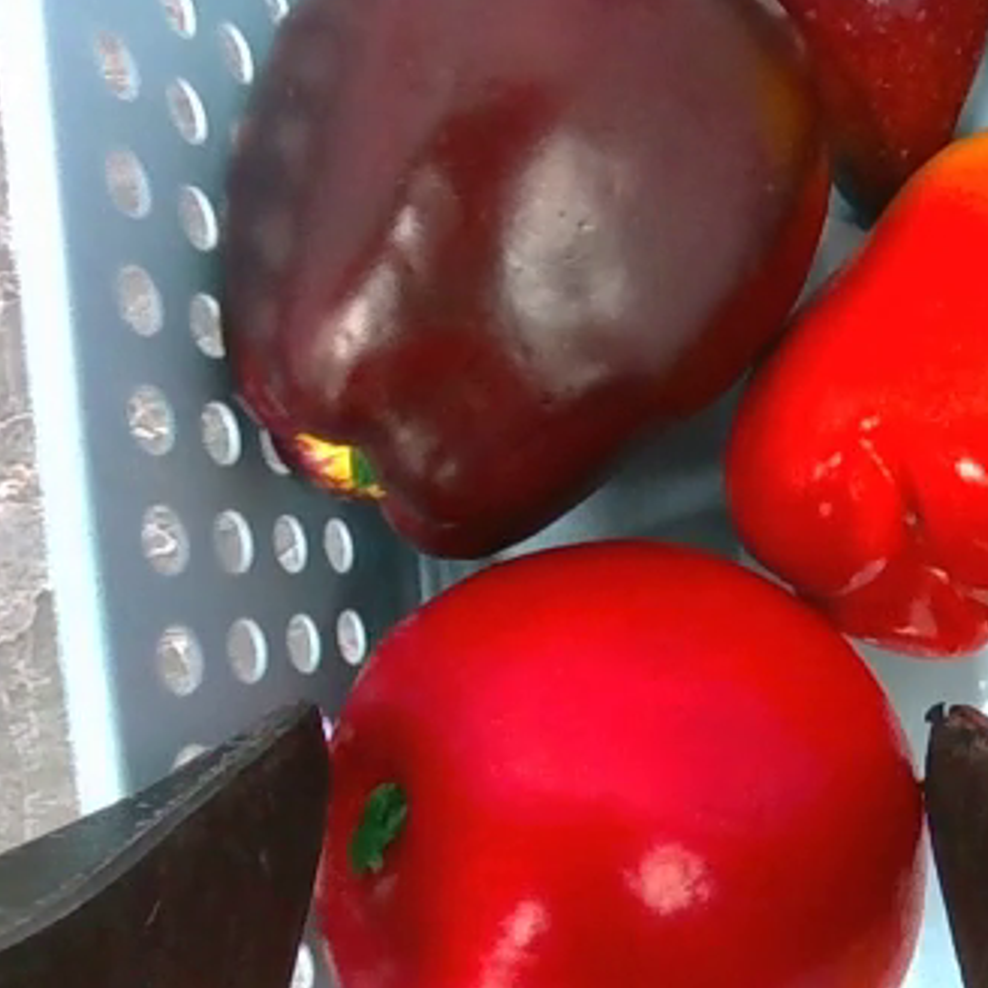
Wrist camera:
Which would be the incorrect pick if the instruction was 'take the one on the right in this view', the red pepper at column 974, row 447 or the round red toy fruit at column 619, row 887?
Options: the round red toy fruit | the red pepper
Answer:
the round red toy fruit
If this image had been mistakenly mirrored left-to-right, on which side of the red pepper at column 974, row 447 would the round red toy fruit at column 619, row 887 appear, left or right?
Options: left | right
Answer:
right
